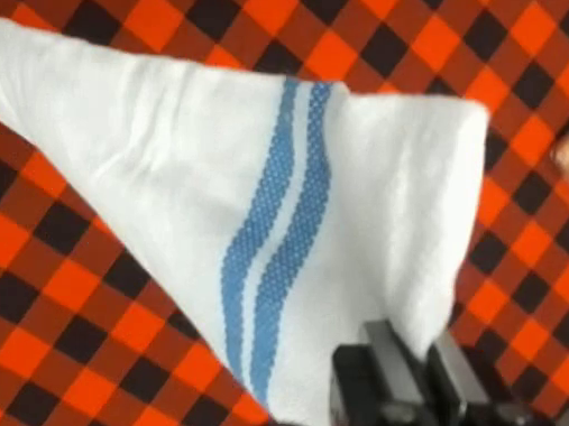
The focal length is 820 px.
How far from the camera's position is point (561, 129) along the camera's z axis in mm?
915

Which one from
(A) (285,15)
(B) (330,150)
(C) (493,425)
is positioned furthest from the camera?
(A) (285,15)

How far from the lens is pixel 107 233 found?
2.552ft

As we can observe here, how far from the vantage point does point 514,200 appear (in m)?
0.92

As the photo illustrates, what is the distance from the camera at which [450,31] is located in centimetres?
84.7

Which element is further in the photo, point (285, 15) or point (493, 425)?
point (285, 15)

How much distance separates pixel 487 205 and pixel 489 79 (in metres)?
0.14

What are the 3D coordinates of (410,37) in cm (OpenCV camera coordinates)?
(12.3, -17.1, 83.4)

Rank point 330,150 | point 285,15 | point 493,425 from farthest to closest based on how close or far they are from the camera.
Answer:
1. point 285,15
2. point 330,150
3. point 493,425

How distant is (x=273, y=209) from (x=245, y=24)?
0.62m

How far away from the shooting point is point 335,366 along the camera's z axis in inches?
6.28

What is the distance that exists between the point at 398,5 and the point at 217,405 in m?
0.44

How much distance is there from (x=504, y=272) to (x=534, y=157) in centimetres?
13.2

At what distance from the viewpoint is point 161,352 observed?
32.34 inches

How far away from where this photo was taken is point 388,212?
16.0 cm

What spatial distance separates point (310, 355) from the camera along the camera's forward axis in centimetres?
17.9

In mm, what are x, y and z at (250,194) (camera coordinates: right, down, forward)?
(-8, -4, 185)

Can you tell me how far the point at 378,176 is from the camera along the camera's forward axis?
0.16 m

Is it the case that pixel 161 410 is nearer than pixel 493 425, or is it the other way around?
pixel 493 425

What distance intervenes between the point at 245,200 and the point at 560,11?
782 mm

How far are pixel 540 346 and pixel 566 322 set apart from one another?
43 millimetres

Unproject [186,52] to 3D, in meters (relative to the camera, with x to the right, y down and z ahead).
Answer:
(-0.090, -0.146, 0.767)

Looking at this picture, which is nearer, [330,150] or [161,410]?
[330,150]
